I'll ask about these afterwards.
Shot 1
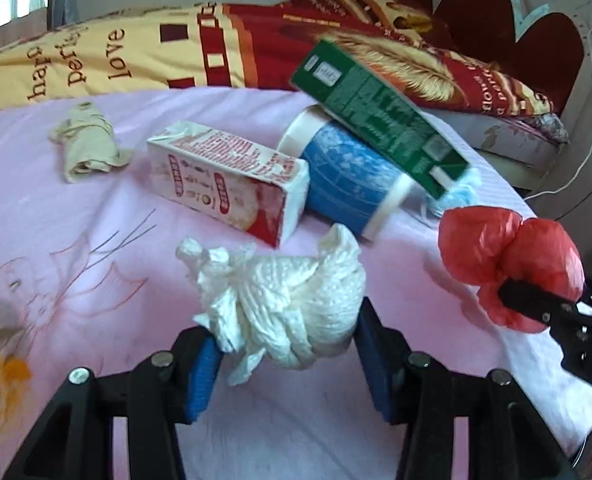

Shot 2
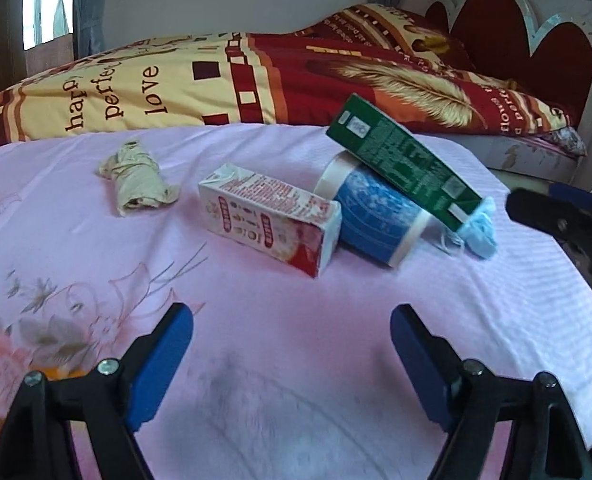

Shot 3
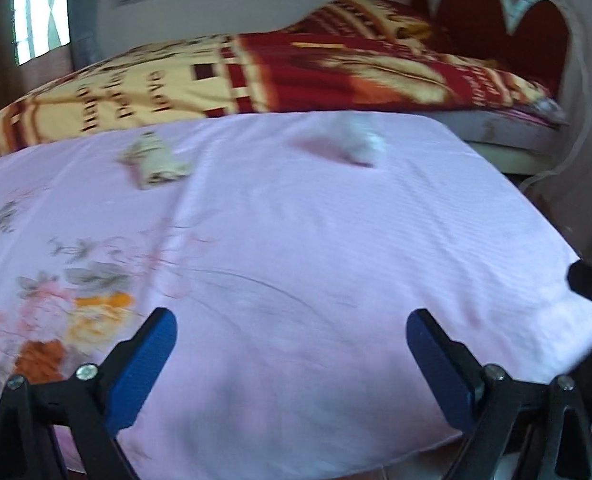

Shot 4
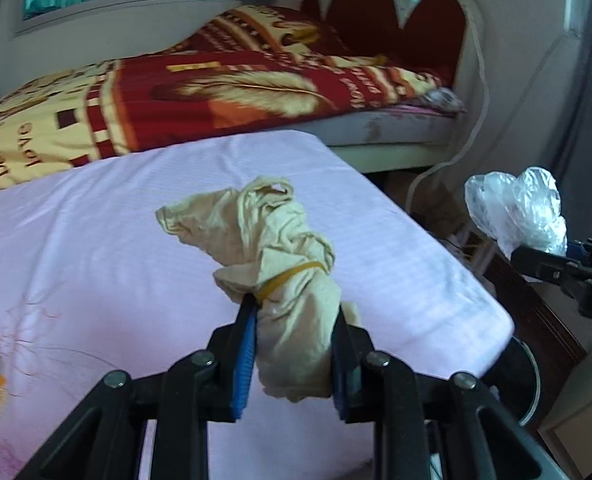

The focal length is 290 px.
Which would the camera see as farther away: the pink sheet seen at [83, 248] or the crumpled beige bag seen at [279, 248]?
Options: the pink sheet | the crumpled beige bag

the pink sheet

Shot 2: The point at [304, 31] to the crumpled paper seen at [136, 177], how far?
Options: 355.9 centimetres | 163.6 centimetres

163.6 centimetres

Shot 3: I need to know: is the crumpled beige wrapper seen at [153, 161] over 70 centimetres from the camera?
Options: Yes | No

No

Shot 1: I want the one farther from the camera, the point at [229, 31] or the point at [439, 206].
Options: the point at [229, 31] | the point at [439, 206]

the point at [229, 31]

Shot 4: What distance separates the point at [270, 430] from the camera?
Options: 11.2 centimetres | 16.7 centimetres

16.7 centimetres

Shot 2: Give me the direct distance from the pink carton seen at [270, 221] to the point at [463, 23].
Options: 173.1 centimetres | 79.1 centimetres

173.1 centimetres

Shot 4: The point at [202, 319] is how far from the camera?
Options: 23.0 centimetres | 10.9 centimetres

23.0 centimetres

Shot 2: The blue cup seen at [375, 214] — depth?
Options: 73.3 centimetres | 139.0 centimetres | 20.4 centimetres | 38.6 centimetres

20.4 centimetres

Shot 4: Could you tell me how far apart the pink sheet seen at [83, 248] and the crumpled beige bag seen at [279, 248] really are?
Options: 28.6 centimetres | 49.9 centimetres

28.6 centimetres

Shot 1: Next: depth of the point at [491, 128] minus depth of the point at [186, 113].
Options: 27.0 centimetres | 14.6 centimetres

27.0 centimetres

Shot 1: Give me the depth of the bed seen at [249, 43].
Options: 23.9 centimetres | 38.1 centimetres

38.1 centimetres

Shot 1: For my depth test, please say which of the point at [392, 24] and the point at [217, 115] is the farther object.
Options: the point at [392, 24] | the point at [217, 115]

the point at [392, 24]

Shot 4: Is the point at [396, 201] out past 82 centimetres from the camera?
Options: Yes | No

Yes

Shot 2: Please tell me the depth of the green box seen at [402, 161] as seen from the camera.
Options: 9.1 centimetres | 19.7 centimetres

19.7 centimetres

